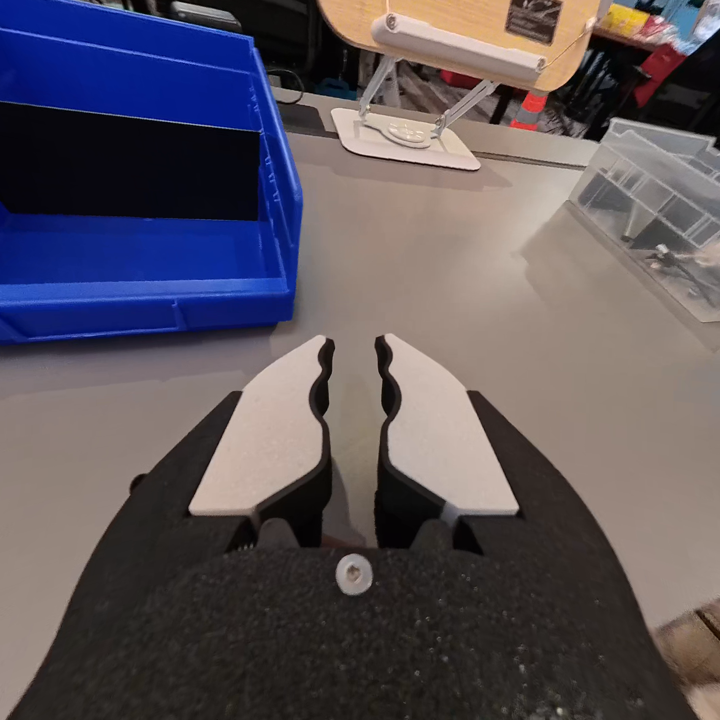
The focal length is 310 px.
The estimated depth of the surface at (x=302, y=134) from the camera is 17 inches.
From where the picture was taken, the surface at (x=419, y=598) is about 2 inches away.
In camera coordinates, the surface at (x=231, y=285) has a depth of 7 inches.
